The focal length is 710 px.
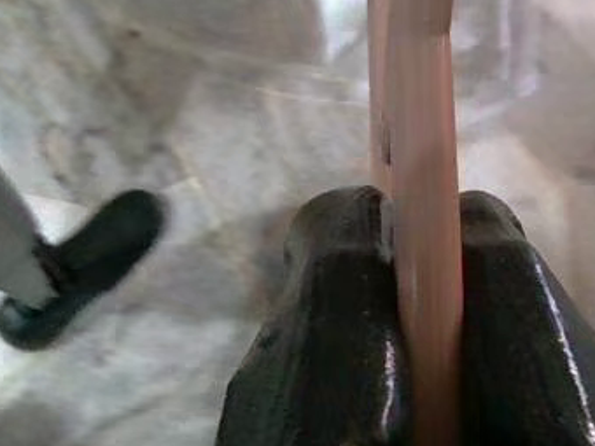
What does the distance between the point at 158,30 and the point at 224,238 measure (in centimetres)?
24.4

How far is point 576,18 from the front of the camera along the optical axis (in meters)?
0.75

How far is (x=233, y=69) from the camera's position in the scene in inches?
30.04

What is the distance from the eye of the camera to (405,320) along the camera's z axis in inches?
2.49

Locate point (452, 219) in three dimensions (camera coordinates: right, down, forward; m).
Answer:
(0.015, 0.000, 0.065)

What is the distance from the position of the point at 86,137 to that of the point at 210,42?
0.16 meters

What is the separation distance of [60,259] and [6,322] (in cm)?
9.1

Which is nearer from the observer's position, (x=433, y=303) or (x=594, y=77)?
(x=433, y=303)

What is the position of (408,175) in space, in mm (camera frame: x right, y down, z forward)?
(11, -4, 66)

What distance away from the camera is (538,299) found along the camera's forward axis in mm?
62

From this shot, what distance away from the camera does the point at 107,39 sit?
0.79m

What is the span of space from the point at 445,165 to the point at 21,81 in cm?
79.2

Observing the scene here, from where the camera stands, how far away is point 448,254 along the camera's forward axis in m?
0.06

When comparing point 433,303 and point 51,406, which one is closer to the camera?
point 433,303

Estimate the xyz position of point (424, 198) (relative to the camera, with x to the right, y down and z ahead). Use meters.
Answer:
(0.012, -0.002, 0.065)

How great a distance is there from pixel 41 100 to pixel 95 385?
0.30 metres

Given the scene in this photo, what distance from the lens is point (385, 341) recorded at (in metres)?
0.06

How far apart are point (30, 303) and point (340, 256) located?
64.1 cm

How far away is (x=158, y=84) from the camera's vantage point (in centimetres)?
76.7

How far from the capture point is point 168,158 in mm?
745

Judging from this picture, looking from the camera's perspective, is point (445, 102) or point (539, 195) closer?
point (445, 102)
